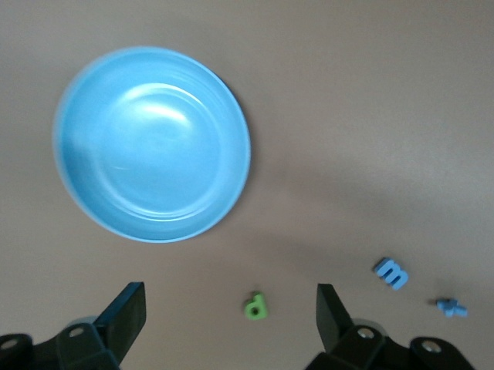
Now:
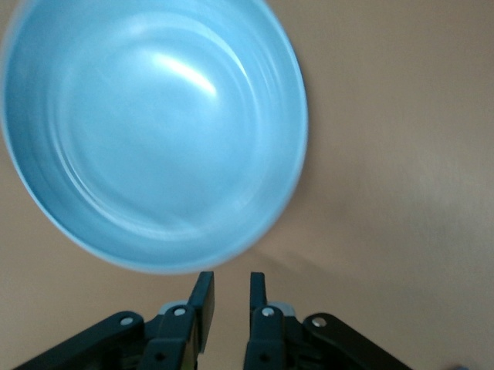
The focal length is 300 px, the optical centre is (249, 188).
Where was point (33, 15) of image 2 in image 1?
[72, 101]
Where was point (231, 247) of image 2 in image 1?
[220, 214]
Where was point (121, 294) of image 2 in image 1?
[155, 269]
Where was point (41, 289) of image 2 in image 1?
[98, 280]
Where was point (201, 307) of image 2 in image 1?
on the gripper
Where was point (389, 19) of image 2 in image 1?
[279, 59]
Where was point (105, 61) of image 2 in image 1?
[116, 118]
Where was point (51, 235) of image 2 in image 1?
[99, 240]
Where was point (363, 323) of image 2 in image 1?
[317, 246]
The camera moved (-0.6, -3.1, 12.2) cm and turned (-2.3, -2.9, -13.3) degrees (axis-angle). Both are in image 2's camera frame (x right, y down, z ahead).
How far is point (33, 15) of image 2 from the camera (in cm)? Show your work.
In image 1: (72, 101)
Lens distortion: small
Without the rotation = (72, 101) rotated by (2.3, 2.9, 13.3) degrees = (115, 54)
Shift in x = 115 − 33 = 82 px
Pixels from centre = 115 − 249 = -134 px
Depth = (focal length × move right − pixels from centre × move ahead) ÷ shift = (300 × (-0.6) − (-134) × 12.2) ÷ 82 = (-180 − (-1634.8)) ÷ 82 = 1454.8 ÷ 82 = 17.7 cm
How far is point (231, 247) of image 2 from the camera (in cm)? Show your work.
In image 1: (220, 214)
Lens distortion: small
Without the rotation = (220, 214) rotated by (2.3, 2.9, 13.3) degrees = (231, 196)
Shift in y = 196 − 247 = -51 px
Pixels from centre = 196 − 188 = 8 px
Depth = (focal length × move down − pixels from centre × move ahead) ÷ shift = (300 × (-3.1) − 8 × 12.2) ÷ (-51) = (-930 − 97.6) ÷ (-51) = -1027.6 ÷ (-51) = 20.1 cm
